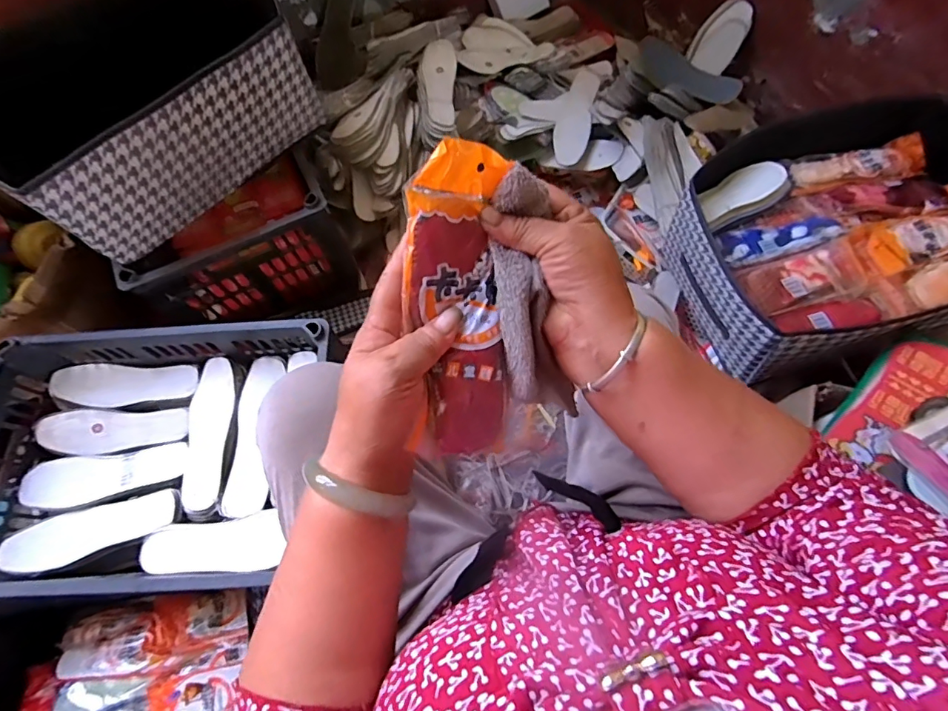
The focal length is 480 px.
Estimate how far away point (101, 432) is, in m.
0.720
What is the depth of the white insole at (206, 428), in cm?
71.2
